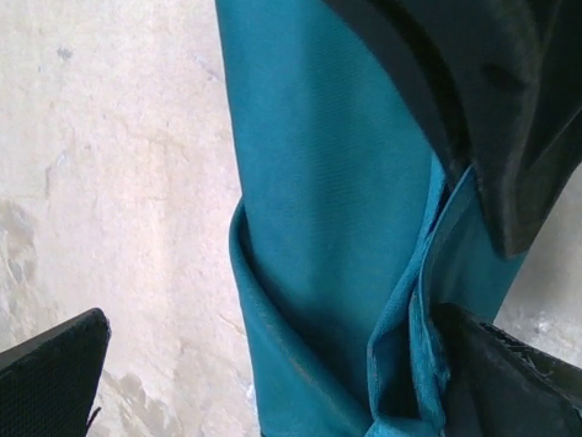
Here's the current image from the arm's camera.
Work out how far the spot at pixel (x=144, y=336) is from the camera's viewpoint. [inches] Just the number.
10.8
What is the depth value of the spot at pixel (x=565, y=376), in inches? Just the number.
3.8
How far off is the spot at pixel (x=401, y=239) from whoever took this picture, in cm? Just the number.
18.5
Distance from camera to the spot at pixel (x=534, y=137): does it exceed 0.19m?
No
